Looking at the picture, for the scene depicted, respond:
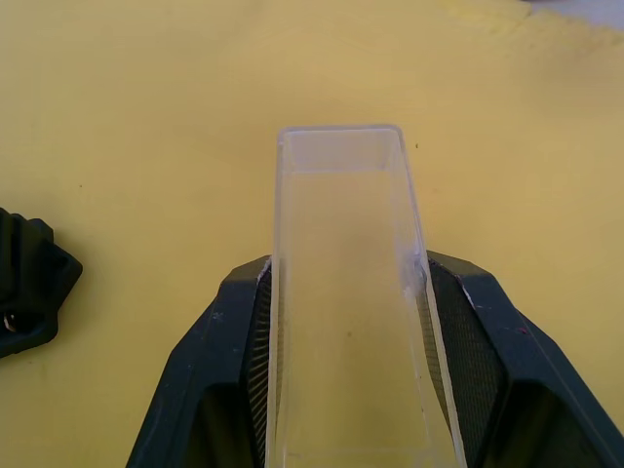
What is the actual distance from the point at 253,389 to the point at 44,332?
0.077 m

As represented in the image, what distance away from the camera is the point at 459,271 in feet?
0.250

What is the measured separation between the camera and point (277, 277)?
0.279 feet

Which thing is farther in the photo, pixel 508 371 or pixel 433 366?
pixel 433 366

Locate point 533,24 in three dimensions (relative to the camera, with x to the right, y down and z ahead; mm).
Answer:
(124, -114, 209)

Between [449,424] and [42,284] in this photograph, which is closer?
[449,424]

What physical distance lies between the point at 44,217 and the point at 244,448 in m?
0.111

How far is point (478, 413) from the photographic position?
6.3 cm

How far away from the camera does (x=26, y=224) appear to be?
0.337 ft

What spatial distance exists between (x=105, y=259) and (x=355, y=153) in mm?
86

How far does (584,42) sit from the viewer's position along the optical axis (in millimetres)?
202

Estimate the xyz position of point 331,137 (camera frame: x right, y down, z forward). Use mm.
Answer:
(6, -26, 109)

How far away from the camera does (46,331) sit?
0.345 feet

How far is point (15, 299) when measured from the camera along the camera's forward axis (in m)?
0.100

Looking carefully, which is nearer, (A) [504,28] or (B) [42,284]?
(B) [42,284]

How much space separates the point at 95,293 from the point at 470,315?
0.106 meters

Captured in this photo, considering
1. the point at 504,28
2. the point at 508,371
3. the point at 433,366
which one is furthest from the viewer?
the point at 504,28

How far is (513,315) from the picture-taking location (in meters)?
0.066

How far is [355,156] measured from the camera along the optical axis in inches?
4.47

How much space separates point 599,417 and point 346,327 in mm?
43

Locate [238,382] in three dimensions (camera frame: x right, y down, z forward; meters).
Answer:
(-0.011, 0.023, 0.058)

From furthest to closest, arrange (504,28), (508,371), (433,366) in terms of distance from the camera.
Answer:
(504,28) → (433,366) → (508,371)

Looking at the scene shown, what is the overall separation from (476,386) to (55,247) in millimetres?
113
